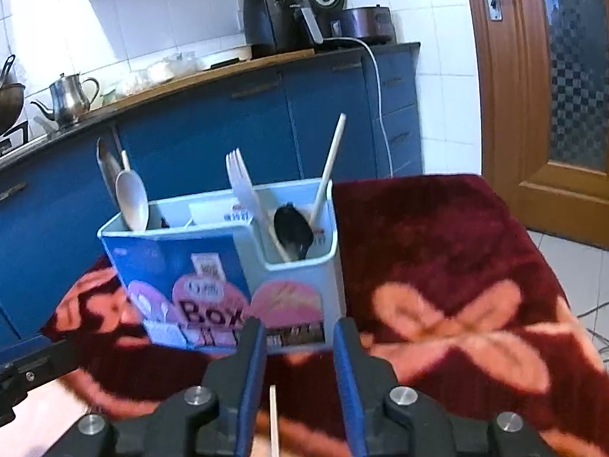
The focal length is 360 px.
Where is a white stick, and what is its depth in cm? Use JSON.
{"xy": [339, 132], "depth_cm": 24.8}
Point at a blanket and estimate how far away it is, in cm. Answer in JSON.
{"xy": [452, 295], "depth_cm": 30.0}
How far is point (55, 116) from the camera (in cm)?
84.9
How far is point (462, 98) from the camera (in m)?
1.291
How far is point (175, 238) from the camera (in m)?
0.230
